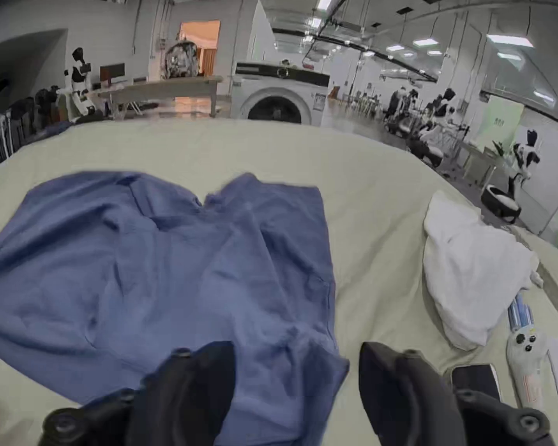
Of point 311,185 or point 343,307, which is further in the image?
point 311,185

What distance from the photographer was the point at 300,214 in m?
0.31

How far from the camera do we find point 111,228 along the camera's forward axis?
0.25 m

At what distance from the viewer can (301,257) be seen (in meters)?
0.25

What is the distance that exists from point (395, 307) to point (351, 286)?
0.189 ft

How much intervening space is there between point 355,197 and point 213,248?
0.28m

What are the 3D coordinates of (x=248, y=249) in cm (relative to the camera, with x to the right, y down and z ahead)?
(-3.5, 3.0, 25.0)

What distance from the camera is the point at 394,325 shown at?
0.19 meters

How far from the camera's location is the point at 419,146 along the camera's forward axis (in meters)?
3.28

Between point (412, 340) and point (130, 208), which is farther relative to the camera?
point (130, 208)

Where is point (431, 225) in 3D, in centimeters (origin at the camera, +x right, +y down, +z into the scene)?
(28.1, -0.1, 34.7)

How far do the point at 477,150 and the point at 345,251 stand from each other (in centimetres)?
468.9

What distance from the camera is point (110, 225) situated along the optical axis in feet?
0.83

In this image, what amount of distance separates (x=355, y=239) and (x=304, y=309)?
0.469 feet

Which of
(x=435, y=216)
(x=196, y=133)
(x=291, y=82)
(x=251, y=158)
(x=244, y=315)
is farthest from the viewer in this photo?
(x=291, y=82)

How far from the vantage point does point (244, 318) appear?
0.19 meters

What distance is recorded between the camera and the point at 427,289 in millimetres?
235

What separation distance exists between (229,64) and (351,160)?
609.9cm

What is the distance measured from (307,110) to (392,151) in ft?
2.23

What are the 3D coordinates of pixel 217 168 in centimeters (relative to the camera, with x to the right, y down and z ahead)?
(-12.3, -11.0, 42.6)

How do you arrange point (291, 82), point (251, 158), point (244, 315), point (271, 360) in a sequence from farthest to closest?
point (291, 82)
point (251, 158)
point (244, 315)
point (271, 360)

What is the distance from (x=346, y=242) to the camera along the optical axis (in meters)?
0.29

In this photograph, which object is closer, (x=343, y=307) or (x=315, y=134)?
(x=343, y=307)
